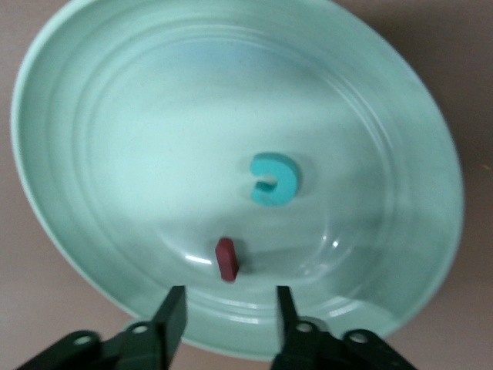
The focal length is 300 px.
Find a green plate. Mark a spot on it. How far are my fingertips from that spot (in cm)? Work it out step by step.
Where the fingertips would meet: at (230, 301), depth ≈ 16.4 cm
Green plate: at (93, 139), depth ≈ 14.2 cm
Ahead = object depth − fingertip depth = 14.2 − 16.4 = -2.2 cm
Right of the fingertips ≈ -6.4 cm
Down from the fingertips ≈ -8.6 cm
Distance = √(ahead² + right² + down²) = √((-2.2)² + (-6.4)² + (-8.6)²) = 10.9 cm
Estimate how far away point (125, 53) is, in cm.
11.6
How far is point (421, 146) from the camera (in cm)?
10.1
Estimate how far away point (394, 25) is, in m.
0.103
